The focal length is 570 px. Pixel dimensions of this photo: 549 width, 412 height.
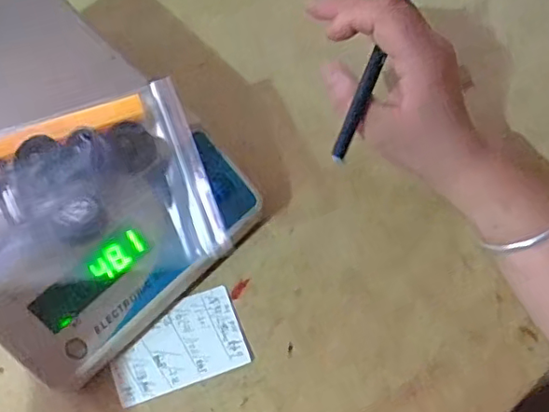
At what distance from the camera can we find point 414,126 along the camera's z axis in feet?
1.24

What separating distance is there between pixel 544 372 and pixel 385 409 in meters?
0.12

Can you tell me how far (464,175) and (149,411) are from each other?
0.858ft

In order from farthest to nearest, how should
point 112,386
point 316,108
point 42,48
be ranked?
point 316,108, point 42,48, point 112,386

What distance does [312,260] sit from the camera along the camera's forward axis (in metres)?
0.42

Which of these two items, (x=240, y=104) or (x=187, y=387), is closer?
(x=187, y=387)

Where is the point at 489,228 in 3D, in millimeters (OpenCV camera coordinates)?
(150, 17, 393)

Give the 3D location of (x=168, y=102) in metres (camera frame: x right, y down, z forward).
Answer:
(-0.066, -0.063, 0.373)

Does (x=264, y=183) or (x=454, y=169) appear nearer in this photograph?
(x=454, y=169)

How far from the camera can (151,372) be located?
37.6 centimetres

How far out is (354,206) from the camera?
1.429 ft

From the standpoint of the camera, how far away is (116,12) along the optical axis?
1.625 ft

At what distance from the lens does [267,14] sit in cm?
51.5

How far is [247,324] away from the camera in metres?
0.39

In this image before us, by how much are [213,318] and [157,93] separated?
153 mm

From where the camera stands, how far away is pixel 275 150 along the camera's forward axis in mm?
461

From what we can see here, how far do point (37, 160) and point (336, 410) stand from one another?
0.795 feet

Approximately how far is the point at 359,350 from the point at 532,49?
1.007ft

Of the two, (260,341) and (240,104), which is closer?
(260,341)

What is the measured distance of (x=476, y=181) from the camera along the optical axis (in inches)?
15.06

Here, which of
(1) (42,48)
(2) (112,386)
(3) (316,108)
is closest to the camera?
(2) (112,386)

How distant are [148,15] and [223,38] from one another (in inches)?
2.49

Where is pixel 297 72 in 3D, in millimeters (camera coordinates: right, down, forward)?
(20, -108, 491)
